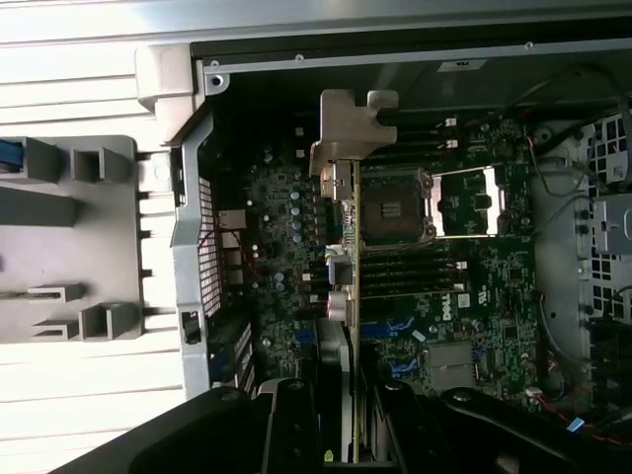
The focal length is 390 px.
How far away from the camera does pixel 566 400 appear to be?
1.279ft

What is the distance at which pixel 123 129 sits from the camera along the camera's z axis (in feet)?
1.290

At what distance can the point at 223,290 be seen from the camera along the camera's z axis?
354 mm

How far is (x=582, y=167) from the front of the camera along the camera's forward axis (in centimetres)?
38.9

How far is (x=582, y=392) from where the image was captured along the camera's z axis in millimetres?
390

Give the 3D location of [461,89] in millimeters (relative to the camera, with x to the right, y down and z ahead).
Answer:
(121, -126, 319)

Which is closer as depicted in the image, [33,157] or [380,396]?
[380,396]

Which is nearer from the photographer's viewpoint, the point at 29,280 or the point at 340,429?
the point at 340,429

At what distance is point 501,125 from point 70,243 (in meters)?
0.447

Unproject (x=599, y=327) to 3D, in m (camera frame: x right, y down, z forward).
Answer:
(0.247, 0.074, 0.333)

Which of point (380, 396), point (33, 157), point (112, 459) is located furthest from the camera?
point (33, 157)

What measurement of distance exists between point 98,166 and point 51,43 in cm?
14.1

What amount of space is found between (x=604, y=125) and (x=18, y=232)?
58.5 cm

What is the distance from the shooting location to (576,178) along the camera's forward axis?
0.393m

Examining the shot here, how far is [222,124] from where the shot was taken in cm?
27.9

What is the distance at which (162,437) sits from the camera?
81 mm

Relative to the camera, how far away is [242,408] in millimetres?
96

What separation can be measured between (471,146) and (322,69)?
20.8 centimetres

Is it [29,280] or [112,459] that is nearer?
[112,459]

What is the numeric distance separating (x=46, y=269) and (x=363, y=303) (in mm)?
321

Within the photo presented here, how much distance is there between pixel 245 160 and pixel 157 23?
0.562 ft

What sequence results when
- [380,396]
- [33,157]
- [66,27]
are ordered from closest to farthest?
[380,396], [33,157], [66,27]

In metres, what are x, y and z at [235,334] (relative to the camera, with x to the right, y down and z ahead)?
(-0.062, 0.072, 0.304)
